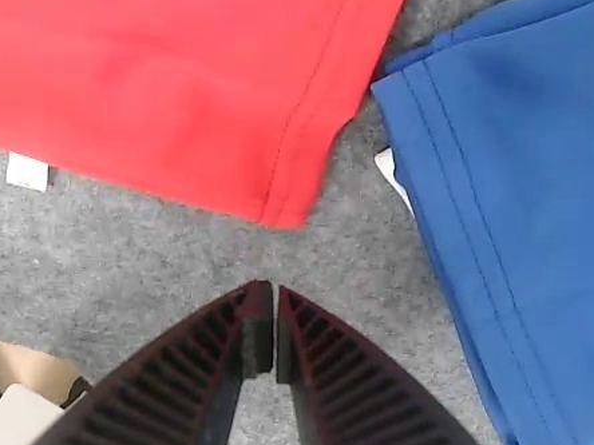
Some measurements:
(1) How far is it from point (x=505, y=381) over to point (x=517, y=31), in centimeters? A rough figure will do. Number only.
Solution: 11
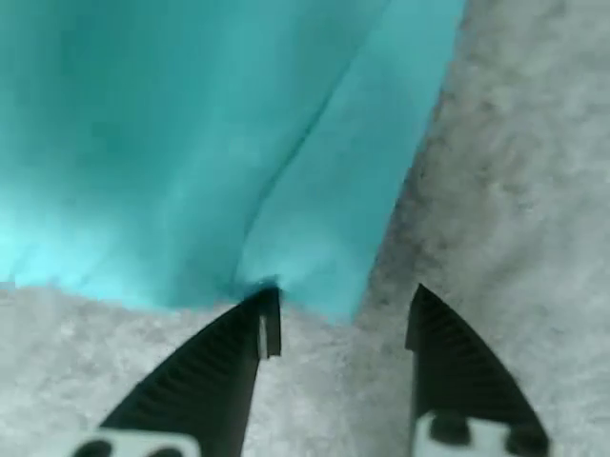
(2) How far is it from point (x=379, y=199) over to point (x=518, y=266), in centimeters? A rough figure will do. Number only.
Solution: 5
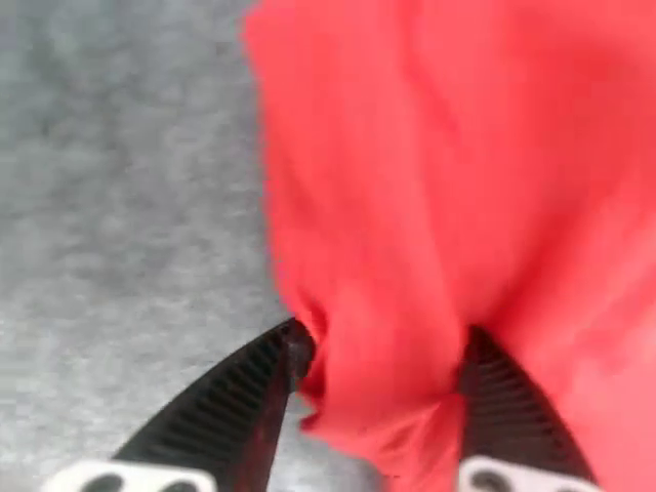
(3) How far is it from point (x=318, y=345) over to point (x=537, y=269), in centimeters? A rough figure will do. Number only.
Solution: 5
